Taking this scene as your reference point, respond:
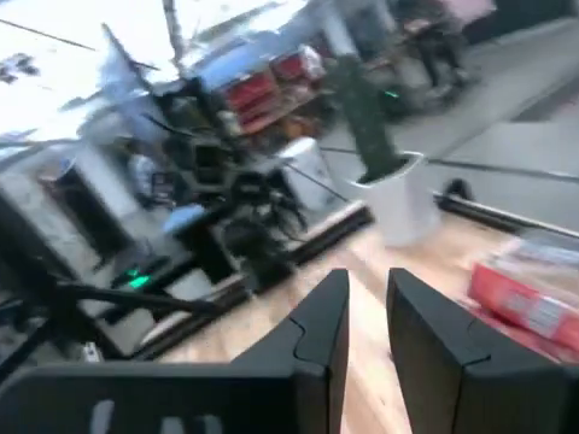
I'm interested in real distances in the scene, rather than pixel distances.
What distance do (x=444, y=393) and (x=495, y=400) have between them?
1.7 cm

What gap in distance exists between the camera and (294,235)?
3.208 feet

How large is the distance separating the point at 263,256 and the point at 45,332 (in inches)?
18.80

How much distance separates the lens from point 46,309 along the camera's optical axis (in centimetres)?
75.6

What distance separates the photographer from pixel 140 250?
4.777ft

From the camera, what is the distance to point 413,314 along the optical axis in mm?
76

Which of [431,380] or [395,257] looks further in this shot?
[395,257]

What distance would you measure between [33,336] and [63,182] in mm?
1111

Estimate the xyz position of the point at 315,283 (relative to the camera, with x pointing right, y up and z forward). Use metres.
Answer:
(0.057, -0.143, 0.823)

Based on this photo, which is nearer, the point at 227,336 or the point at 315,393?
the point at 315,393

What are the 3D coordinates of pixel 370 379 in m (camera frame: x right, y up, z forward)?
(0.102, -0.203, 0.473)

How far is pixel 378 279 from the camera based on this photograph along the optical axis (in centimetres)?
71.3

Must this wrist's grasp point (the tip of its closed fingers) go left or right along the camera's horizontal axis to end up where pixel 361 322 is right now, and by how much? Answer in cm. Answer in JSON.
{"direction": "right", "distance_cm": 9.3}

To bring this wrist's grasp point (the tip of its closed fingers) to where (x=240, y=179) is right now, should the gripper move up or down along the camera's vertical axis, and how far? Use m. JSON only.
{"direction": "up", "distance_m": 0.096}

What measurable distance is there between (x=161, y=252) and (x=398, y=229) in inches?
34.90

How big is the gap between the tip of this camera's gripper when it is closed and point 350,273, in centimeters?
69.7

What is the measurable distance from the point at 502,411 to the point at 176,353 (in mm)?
871

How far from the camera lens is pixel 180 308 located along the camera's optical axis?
905mm

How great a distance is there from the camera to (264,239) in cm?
87.7

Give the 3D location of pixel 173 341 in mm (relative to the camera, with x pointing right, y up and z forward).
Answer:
(-249, -271, 865)

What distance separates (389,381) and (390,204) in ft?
1.18

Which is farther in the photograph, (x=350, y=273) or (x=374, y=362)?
(x=350, y=273)

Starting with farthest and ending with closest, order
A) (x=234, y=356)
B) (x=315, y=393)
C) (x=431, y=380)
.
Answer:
(x=234, y=356) → (x=431, y=380) → (x=315, y=393)

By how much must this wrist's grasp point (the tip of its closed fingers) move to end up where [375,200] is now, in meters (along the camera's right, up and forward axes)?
(0.147, 0.051, 0.635)

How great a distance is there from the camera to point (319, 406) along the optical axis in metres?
0.05

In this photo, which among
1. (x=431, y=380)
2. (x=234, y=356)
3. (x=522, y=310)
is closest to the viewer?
(x=431, y=380)

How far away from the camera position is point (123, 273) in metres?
1.29
